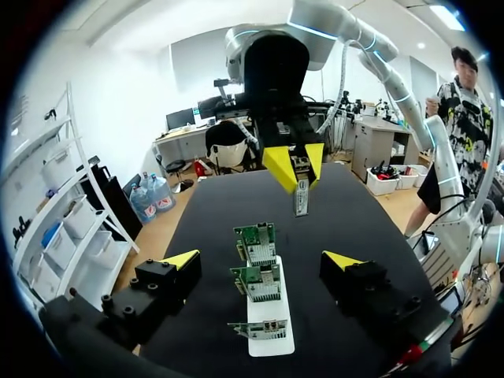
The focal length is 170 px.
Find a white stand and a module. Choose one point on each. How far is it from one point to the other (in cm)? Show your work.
White stand: pixel (272, 310), depth ~ 25.8 cm
Module: pixel (256, 243), depth ~ 27.6 cm
Gap in the image plane ~ 14.1 cm
Depth gap = 27.6 - 25.8 = 1.8 cm
Total distance = sqrt(gap in the image plane**2 + depth gap**2) = sqrt(14.1**2 + 1.8**2) = 14.2 cm
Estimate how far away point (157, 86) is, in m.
2.15
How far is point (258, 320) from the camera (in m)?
0.24
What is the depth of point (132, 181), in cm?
175.9
